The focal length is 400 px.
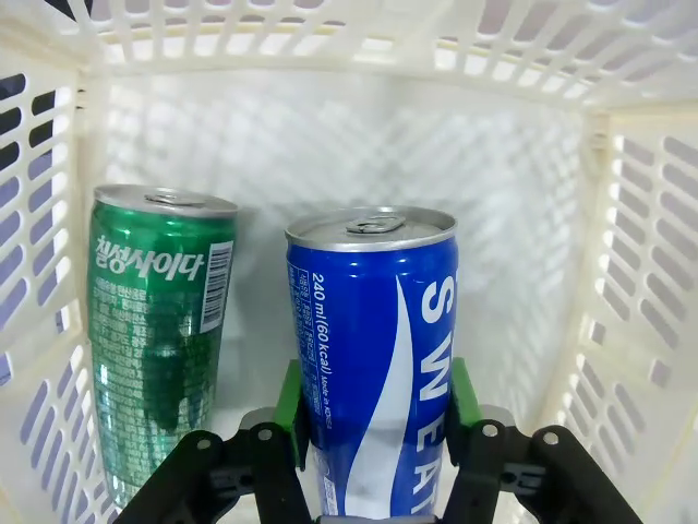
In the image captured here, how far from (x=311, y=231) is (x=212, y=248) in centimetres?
3.2

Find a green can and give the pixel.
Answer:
(158, 329)

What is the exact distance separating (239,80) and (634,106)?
16.2 centimetres

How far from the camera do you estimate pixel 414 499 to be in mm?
119

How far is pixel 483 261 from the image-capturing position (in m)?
0.169

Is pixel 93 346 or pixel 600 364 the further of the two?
pixel 600 364

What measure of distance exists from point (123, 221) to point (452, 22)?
0.358 ft

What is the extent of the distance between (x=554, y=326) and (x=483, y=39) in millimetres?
145

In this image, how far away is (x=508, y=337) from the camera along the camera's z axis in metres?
0.182

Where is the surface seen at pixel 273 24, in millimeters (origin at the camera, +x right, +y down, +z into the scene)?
(-22, -73, 102)

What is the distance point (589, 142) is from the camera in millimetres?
161

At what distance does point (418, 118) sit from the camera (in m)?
0.149

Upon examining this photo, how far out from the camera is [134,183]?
141 mm

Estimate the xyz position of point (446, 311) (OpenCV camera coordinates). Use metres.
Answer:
(0.027, 0.011, 0.104)

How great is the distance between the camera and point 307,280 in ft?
0.334

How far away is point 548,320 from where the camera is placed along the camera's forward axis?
0.182m

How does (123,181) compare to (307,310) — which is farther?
(123,181)

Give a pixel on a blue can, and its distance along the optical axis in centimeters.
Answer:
(376, 329), 9.8 centimeters

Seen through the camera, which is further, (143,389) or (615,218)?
(615,218)
